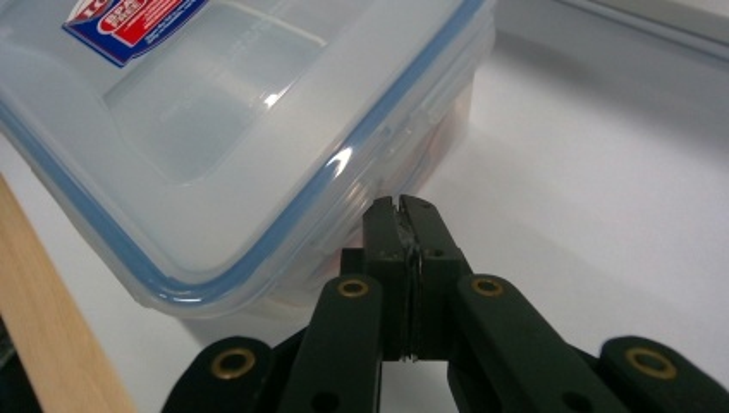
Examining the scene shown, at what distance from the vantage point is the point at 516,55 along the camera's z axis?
16.7cm

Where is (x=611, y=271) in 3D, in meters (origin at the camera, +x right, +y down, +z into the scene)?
(0.083, 0.022, 0.124)

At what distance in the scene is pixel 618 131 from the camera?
0.14 metres

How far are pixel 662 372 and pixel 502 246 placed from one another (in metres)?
0.08

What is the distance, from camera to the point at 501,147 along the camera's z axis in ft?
0.50

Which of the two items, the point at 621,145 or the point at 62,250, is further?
the point at 62,250

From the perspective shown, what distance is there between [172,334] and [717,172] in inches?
8.27

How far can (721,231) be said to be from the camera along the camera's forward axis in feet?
0.40

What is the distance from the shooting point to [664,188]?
131mm

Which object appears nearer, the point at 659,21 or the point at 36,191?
the point at 659,21

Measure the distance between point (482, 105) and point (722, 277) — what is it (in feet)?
0.33

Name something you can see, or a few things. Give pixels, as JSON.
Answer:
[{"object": "box", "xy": [258, 129]}]

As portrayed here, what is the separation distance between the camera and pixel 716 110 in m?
0.14

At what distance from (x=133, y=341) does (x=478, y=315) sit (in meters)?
0.15

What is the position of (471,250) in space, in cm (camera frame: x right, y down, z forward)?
(4.0, 1.6, 13.7)

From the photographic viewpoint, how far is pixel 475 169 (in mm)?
149

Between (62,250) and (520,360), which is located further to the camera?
(62,250)

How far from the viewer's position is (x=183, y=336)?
147 millimetres
